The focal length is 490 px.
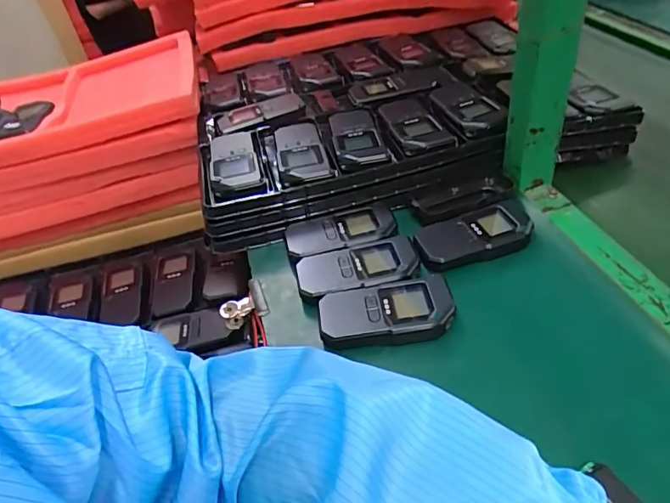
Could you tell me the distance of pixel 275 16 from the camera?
2.559 ft

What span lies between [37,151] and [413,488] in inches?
23.50

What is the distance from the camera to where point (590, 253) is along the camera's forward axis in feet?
1.506

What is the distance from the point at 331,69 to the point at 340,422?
588 millimetres

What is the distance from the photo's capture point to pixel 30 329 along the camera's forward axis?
0.858 ft

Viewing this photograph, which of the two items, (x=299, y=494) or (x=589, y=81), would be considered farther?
(x=589, y=81)

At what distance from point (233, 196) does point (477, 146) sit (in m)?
0.270

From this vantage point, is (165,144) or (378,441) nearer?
(378,441)

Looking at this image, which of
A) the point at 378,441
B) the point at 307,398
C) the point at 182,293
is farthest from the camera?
the point at 182,293

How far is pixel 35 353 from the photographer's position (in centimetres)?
25.6

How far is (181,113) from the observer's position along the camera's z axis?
2.020 ft

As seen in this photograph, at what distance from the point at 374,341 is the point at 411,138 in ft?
0.786

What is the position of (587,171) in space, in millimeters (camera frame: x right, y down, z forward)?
(290, -92, 563)

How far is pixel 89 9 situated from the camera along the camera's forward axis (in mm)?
1471

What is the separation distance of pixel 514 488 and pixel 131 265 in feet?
1.830

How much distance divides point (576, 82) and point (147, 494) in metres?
0.608

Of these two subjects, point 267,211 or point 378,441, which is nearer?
point 378,441

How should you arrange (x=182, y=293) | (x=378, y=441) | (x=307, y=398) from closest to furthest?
(x=378, y=441) → (x=307, y=398) → (x=182, y=293)

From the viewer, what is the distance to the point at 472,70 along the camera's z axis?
0.654 metres

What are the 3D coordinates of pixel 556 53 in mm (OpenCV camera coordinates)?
(200, -178, 441)

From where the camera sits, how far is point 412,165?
52.5cm

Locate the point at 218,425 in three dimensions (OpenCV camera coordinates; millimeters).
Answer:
(-75, 112, 315)

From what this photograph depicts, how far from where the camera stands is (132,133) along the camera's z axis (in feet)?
2.065
